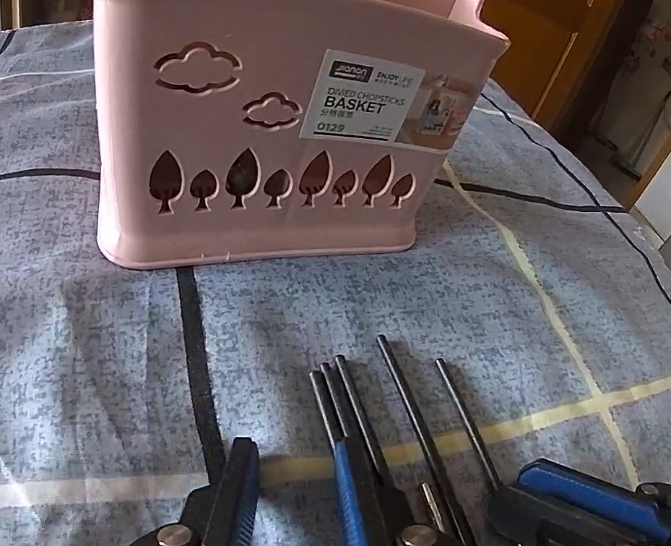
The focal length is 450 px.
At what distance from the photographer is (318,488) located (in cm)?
12.0

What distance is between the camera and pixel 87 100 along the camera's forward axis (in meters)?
0.236

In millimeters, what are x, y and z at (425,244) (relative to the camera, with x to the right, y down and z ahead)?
(45, -15, 221)

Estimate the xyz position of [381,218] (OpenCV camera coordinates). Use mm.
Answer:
(21, -25, 200)

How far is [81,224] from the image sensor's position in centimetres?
16.8

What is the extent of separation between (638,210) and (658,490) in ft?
9.767

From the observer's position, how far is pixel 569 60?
1.462 meters

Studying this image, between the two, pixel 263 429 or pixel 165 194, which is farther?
pixel 165 194

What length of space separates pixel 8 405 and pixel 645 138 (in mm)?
4363

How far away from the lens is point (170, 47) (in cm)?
11.1

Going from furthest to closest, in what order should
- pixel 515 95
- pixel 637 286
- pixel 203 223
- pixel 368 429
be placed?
pixel 515 95, pixel 637 286, pixel 203 223, pixel 368 429

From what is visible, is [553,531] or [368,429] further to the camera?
[368,429]

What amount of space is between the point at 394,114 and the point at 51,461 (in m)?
0.162

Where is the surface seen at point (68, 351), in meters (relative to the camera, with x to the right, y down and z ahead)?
(-0.087, 0.023, 0.125)

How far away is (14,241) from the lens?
0.492ft

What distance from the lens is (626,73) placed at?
2601mm

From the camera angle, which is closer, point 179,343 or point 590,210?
point 179,343

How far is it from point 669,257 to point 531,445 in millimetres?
919

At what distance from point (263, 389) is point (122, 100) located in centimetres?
10.3

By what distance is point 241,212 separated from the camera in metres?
0.169

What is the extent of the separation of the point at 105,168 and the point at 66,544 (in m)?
0.125

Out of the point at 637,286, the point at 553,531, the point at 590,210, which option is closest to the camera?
the point at 553,531

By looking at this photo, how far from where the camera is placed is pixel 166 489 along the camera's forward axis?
106 mm
